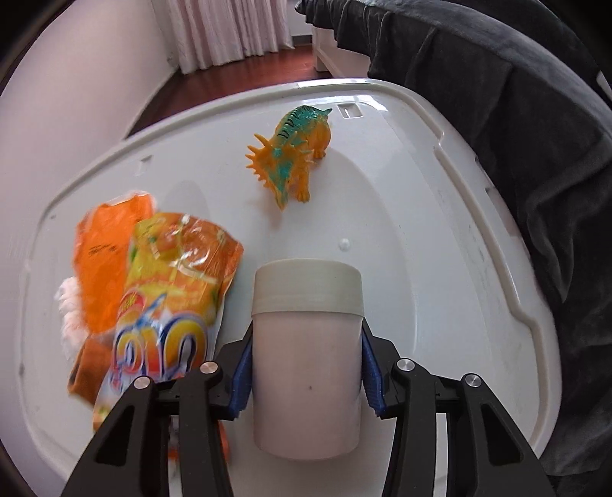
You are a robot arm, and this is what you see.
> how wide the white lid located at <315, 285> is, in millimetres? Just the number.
20
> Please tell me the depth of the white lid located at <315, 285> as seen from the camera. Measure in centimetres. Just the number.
8.7
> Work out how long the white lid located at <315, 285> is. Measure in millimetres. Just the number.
45
